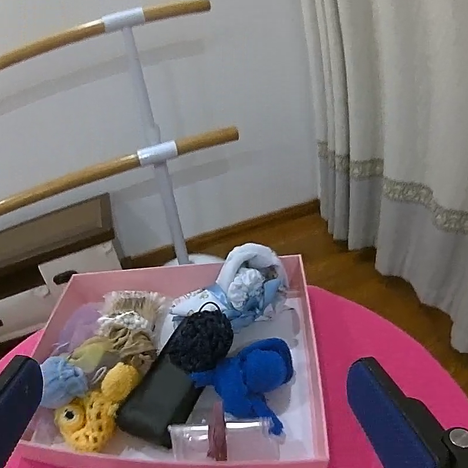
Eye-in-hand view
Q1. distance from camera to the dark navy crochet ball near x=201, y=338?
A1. 29.8 centimetres

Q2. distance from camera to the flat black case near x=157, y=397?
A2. 29.5 centimetres

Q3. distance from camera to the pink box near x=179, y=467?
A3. 22.8 centimetres

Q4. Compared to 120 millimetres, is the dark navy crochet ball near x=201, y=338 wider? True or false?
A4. False

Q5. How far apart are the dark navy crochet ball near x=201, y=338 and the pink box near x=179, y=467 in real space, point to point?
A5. 10.9 centimetres

